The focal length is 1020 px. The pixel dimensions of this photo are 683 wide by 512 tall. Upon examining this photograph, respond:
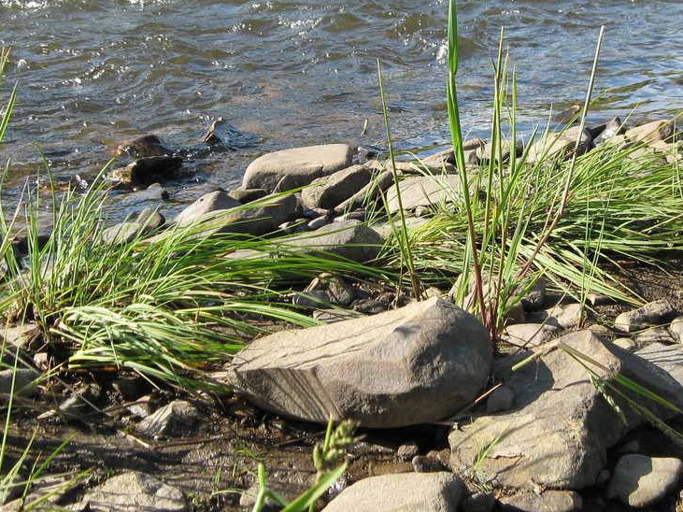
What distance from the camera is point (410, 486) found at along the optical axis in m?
1.92

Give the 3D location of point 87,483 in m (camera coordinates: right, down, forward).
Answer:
(-0.47, 0.42, 2.02)

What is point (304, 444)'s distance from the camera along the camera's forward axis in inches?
88.3

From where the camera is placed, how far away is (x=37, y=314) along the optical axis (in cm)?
249

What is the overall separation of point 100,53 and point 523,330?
442 centimetres

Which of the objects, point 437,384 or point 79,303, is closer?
point 437,384

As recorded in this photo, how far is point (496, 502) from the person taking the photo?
2.00m

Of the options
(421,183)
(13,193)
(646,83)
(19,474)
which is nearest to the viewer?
(19,474)

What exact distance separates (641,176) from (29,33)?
4.75m

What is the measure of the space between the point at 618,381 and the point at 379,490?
0.57 metres

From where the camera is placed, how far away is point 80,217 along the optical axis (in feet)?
8.91

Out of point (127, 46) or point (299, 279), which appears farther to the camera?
point (127, 46)

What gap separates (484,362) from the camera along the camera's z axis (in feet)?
7.14

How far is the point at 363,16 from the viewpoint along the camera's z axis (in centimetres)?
725

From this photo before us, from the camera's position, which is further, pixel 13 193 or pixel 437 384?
pixel 13 193

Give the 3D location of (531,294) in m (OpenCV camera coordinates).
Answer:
(0.51, 0.10, 2.73)

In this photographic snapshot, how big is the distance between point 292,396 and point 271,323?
364 mm

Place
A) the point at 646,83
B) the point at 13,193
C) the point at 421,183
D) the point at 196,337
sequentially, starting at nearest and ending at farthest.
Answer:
the point at 196,337 → the point at 421,183 → the point at 13,193 → the point at 646,83

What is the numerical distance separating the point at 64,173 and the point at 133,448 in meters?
2.36

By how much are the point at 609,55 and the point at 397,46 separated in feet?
4.49

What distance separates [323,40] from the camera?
6686 mm

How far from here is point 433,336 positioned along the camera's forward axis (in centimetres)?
209

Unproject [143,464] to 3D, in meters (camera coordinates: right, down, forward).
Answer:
(-0.39, 0.41, 2.14)
